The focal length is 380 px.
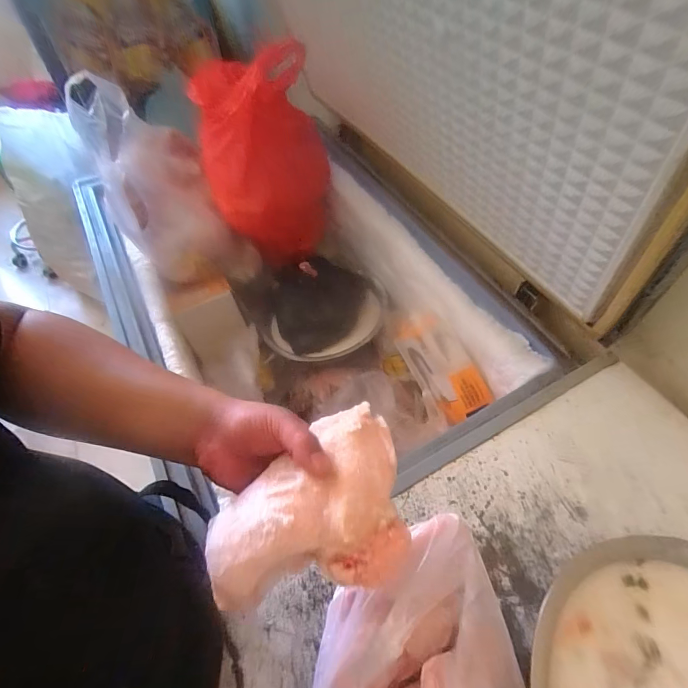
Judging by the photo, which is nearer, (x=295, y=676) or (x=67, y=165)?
(x=295, y=676)

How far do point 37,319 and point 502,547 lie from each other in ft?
1.865

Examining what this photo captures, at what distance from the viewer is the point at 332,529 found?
0.263 metres

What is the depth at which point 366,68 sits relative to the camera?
0.747m

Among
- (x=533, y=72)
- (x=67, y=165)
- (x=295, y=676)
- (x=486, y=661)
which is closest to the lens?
(x=486, y=661)

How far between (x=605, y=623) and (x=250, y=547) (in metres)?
0.357

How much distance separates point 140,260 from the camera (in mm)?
899

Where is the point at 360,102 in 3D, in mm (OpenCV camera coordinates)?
(39, -556, 882)

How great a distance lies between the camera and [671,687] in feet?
1.108

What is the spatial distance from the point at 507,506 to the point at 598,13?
0.548 meters

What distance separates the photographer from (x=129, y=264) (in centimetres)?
88.4

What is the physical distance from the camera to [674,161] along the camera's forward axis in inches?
15.06

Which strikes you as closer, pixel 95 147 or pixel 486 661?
pixel 486 661

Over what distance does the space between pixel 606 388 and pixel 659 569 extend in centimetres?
28.1

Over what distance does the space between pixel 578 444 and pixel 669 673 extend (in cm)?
26.8

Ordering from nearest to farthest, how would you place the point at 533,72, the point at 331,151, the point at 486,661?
the point at 486,661
the point at 533,72
the point at 331,151

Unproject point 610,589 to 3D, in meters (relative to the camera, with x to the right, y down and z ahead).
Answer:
(0.265, 0.245, 0.382)

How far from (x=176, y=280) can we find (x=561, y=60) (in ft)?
2.930

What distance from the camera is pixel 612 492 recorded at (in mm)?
532

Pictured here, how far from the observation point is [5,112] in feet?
4.185

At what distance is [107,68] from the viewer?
107.4cm

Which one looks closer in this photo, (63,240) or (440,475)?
(440,475)

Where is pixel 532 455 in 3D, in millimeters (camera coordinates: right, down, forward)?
(269, 159, 546)
